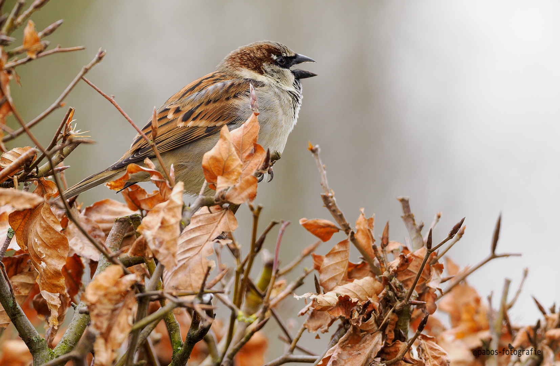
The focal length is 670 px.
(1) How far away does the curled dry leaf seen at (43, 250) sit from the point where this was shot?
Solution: About 30.5 cm from the camera.
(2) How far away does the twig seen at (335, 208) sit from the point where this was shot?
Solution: About 32.3 cm from the camera.
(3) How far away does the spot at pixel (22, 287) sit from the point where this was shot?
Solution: About 32.6 cm from the camera.
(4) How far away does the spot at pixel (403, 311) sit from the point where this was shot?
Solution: About 31.3 cm from the camera.
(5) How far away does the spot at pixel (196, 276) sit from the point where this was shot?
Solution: About 27.9 cm from the camera.
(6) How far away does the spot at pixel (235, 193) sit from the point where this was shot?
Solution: About 29.2 cm from the camera.
